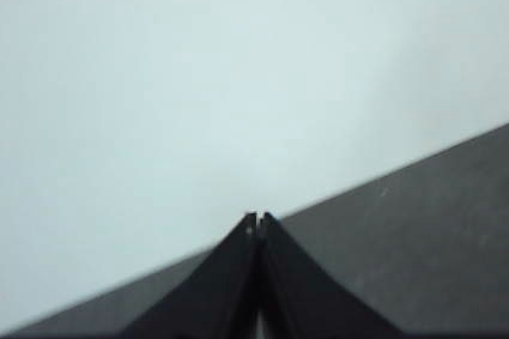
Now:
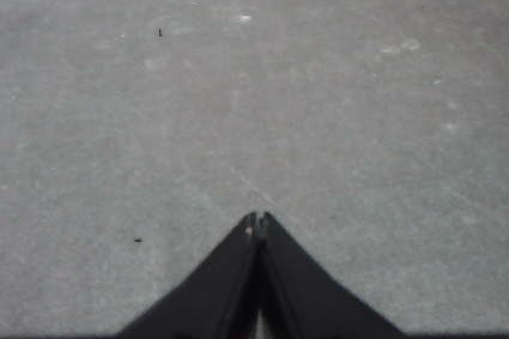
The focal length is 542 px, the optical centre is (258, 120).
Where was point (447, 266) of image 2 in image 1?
out of view
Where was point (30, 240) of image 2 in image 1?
out of view
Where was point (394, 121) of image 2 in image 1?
out of view
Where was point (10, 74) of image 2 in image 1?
out of view
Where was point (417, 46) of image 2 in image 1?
out of view
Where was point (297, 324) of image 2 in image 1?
on the gripper
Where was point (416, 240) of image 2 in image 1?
out of view
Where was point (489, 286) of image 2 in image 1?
out of view
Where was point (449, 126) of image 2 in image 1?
out of view
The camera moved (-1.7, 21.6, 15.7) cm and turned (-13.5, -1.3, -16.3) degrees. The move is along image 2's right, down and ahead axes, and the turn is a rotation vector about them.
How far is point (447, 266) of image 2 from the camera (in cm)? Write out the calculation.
Match in image 1: out of view, so can't triangulate
Estimated depth ≈ 25.0 cm
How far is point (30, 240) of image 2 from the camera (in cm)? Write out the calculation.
Match in image 1: out of view, so can't triangulate
Estimated depth ≈ 28.2 cm
